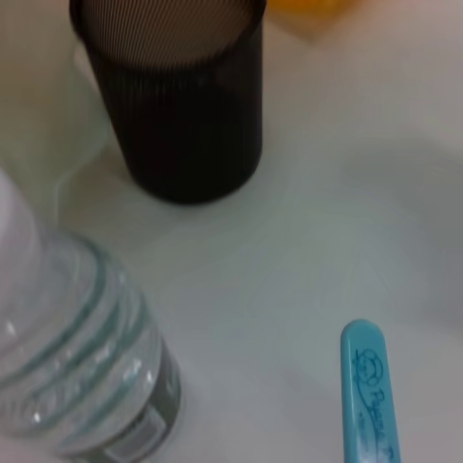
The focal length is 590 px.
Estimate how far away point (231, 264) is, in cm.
30.4
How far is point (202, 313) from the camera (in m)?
0.293
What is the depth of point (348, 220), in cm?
31.3
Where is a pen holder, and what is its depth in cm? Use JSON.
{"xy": [177, 107], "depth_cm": 25.3}
